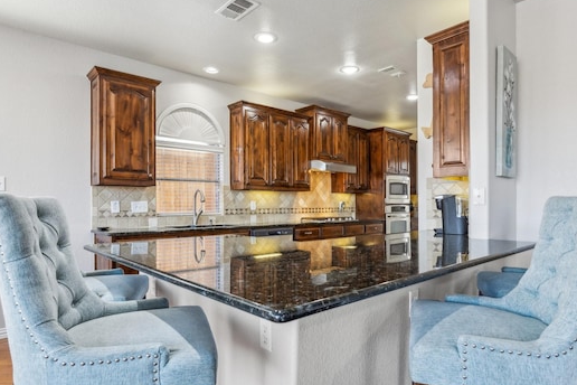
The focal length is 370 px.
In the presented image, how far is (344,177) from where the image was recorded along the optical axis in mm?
5824

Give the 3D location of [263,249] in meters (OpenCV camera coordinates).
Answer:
(-0.13, 0.31, 2.01)

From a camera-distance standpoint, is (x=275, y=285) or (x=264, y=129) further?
(x=264, y=129)

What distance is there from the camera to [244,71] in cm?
430

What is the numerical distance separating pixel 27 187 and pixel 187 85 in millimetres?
1961

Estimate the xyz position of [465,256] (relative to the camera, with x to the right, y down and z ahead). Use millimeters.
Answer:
(782, 284, 1620)

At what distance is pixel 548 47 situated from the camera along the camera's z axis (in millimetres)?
2646

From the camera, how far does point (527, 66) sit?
8.98ft

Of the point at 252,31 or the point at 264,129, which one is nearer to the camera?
the point at 252,31

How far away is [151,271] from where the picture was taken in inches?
52.3

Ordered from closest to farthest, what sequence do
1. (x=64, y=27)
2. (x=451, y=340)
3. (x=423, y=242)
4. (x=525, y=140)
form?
(x=451, y=340), (x=423, y=242), (x=525, y=140), (x=64, y=27)

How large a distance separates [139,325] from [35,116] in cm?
310

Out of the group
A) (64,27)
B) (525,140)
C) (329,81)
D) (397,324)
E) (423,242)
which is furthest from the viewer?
(329,81)

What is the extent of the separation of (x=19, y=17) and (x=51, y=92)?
632 millimetres

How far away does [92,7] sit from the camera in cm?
295

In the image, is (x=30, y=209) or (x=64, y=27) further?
(x=64, y=27)

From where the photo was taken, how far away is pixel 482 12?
2466 millimetres

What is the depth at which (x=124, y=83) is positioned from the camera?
3.61 metres

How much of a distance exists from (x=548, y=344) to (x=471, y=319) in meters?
0.27

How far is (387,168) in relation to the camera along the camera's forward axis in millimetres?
5907

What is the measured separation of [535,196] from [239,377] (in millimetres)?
2453

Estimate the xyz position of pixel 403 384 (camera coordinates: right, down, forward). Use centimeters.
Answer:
(48, 80, 153)

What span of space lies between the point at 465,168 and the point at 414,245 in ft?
2.95
